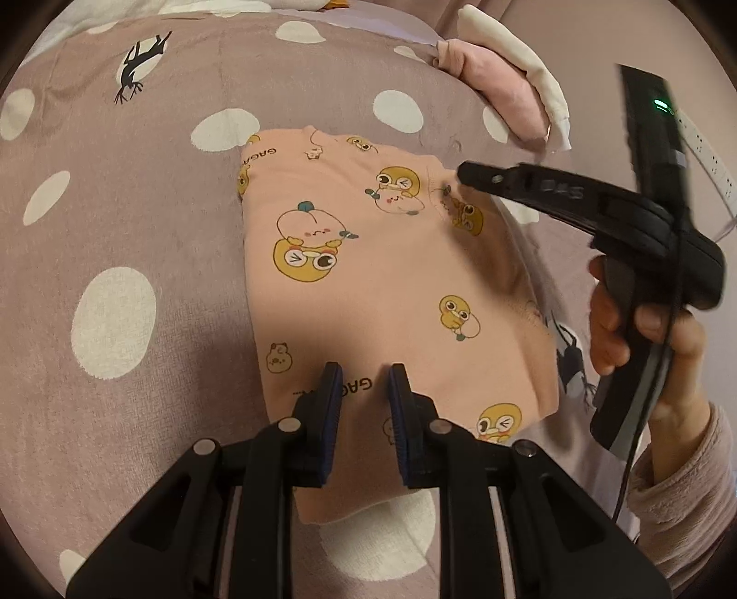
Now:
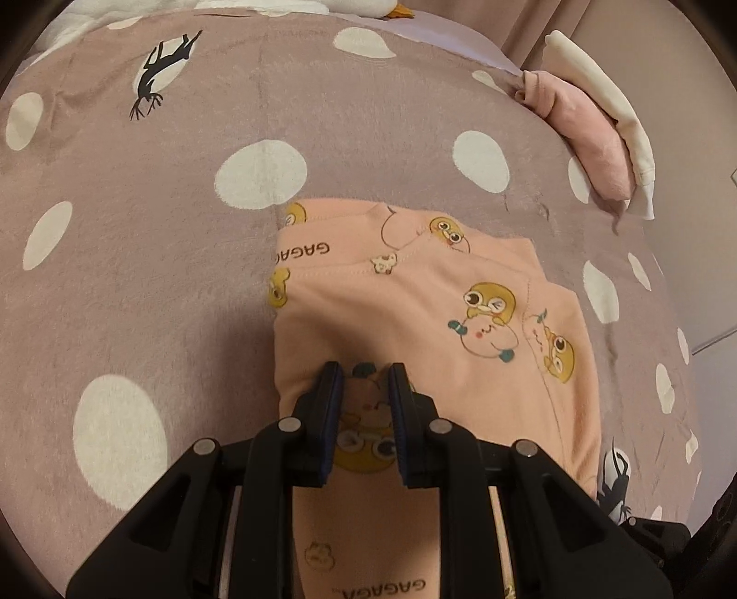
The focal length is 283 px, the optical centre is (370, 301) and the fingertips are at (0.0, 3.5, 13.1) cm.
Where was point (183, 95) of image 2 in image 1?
[159, 82]
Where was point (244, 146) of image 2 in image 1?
[212, 114]
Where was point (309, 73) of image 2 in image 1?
[259, 59]
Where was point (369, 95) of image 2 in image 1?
[305, 71]
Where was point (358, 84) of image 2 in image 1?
[297, 64]
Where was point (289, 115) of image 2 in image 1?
[245, 90]
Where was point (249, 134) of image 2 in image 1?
[215, 105]
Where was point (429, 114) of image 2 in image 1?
[355, 82]
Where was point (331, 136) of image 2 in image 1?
[278, 103]
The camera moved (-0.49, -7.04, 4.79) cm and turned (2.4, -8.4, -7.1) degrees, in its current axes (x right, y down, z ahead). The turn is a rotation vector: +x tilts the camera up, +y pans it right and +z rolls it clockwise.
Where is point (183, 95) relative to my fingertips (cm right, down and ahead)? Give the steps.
Same point in image 1: (159, 82)
Lens distortion: too large to triangulate
Depth: about 15.2 cm
Right of the camera: about -15.9 cm
Down from the camera: about -17.5 cm
Offset = (right, down, depth) - fingertips = (-15.9, -17.5, 15.2) - (0.0, 3.5, 13.1) = (-15.9, -21.0, 2.1) cm
Between the fingers? no
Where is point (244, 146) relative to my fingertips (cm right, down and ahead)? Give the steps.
Same point in image 1: (212, 114)
Lens distortion: too large to triangulate
Depth: about 17.5 cm
Right of the camera: about -9.4 cm
Down from the camera: about -11.6 cm
Offset = (right, down, depth) - fingertips = (-9.4, -11.6, 17.5) - (0.0, 3.5, 13.1) = (-9.4, -15.1, 4.4) cm
Between the fingers? no
